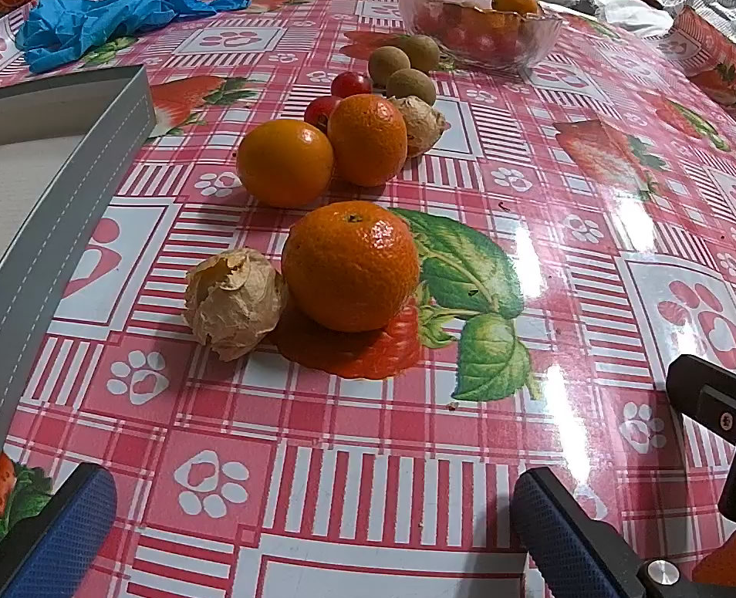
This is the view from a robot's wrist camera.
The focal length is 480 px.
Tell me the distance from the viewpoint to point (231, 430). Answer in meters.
Estimated at 0.118 meters.
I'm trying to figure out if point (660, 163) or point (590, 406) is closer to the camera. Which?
Point (590, 406) is closest.
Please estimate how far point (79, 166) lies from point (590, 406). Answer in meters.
Close to 0.190 meters.
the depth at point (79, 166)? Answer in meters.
Around 0.143 meters.
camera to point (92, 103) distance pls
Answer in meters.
Around 0.199 meters.
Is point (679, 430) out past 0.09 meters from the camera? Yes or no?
Yes.
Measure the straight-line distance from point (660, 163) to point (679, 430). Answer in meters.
Looks like 0.194 meters.
